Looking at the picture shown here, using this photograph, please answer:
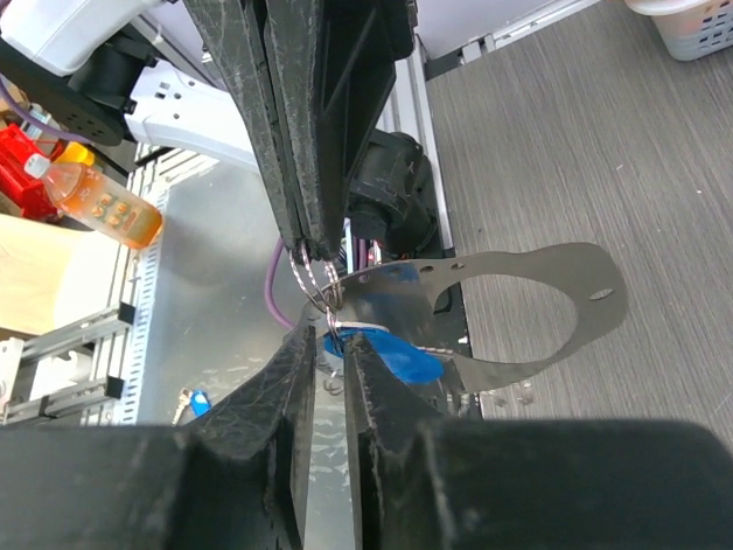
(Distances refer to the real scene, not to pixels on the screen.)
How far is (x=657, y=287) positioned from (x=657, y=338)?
0.043 m

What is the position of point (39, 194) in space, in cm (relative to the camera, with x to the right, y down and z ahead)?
(-176.4, -43.4, 260.9)

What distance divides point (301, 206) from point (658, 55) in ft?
1.732

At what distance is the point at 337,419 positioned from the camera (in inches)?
20.43

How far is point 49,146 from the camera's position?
108.80 inches

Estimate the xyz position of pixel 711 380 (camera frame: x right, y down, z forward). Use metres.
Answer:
(0.256, 0.078, 0.386)

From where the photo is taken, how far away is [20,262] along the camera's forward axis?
1.550m

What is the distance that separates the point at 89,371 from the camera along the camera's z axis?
2.473 feet

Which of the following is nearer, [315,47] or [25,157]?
[315,47]

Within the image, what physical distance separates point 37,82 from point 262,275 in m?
0.340

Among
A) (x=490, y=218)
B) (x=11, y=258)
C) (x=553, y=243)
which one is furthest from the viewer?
(x=11, y=258)

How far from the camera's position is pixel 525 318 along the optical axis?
0.471 metres

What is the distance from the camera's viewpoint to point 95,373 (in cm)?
74.5

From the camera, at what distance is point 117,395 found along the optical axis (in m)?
0.691

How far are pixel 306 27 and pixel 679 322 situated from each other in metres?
0.402

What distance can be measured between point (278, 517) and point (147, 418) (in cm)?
66.4

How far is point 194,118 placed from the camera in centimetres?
42.5

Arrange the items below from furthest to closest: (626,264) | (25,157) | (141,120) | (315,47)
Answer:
(25,157) → (626,264) → (141,120) → (315,47)

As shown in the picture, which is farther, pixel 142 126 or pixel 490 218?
pixel 490 218

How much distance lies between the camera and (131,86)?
1.386 ft

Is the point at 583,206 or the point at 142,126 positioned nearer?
the point at 142,126

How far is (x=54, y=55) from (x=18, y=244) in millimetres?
1506

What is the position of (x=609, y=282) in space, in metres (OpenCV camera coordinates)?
(0.210, 0.006, 0.448)
